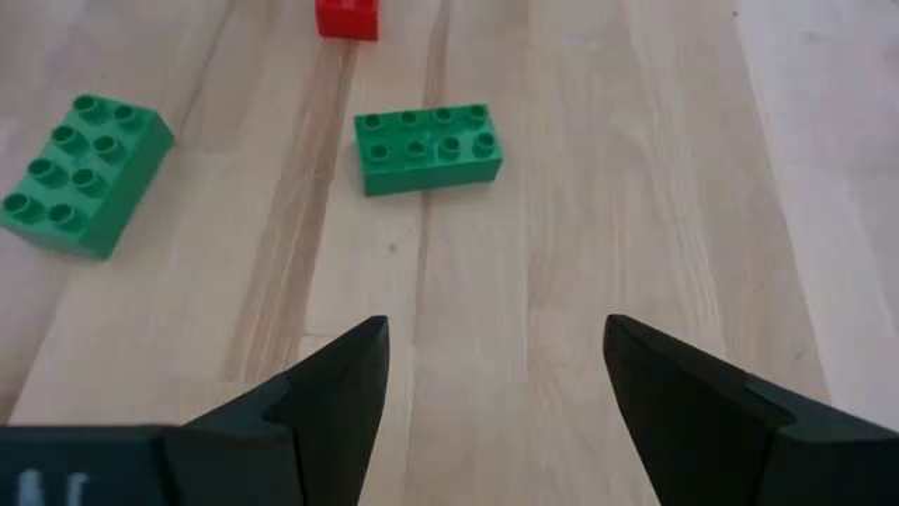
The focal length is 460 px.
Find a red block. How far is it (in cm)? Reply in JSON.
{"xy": [344, 20], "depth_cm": 23.3}
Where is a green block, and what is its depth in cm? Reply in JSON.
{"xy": [70, 204], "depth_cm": 16.9}
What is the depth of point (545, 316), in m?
0.198
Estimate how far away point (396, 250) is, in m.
0.201
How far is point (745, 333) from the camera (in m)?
0.207
